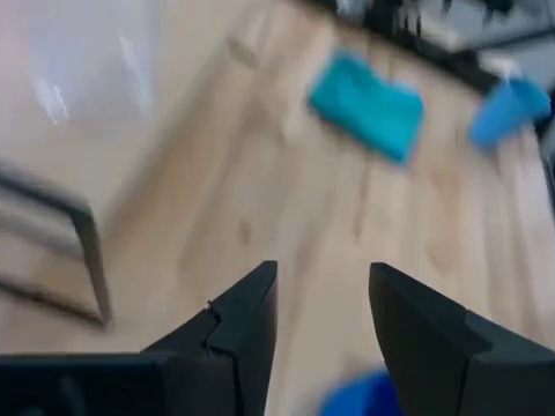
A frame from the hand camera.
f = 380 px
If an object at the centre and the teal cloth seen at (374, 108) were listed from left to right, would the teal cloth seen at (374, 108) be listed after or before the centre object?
after
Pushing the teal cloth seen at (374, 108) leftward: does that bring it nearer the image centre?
yes
